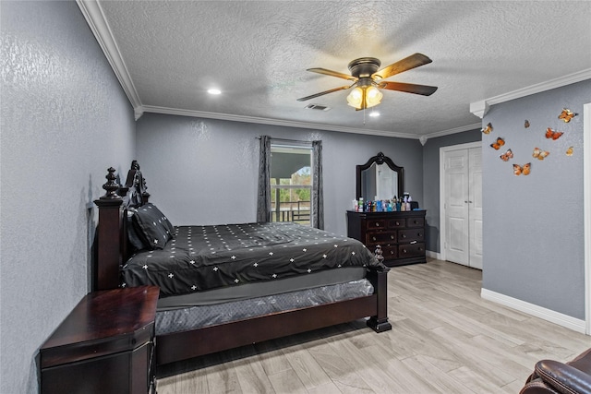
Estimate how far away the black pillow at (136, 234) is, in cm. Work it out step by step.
Opposite edges: (127, 213), (148, 249)
Real size ≈ 32.7 cm
Size in pixels = √((148 - 127)² + (249 - 213)²) = 42 px
Focal length ≈ 290 px
Distance = focal length × real size / size in pixels = 290 × 32.7 / 42 = 225.8 cm
